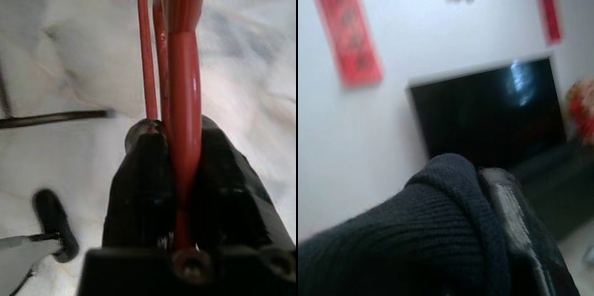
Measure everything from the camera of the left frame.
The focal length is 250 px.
- the spot at [19, 284] distance from viewpoint: 37.3cm
- the spot at [88, 176] distance from viewpoint: 63.1cm
- the spot at [75, 65] distance from viewpoint: 63.6cm
- the spot at [17, 241] distance from viewpoint: 40.2cm
- the spot at [229, 66] distance from viewpoint: 61.7cm
- the spot at [80, 212] distance from viewpoint: 63.3cm
- range the spot at [80, 212] to the spot at [19, 284]: 26.4cm
- the spot at [18, 250] z-depth: 38.8cm
